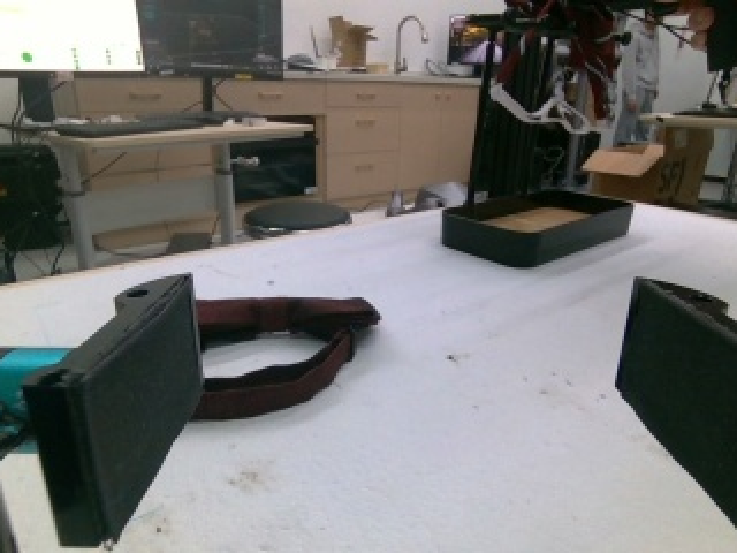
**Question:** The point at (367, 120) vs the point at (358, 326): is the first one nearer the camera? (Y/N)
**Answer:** N

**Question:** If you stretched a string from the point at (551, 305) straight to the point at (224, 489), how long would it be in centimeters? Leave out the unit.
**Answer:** 24.3

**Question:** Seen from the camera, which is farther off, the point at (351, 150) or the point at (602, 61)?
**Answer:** point at (351, 150)

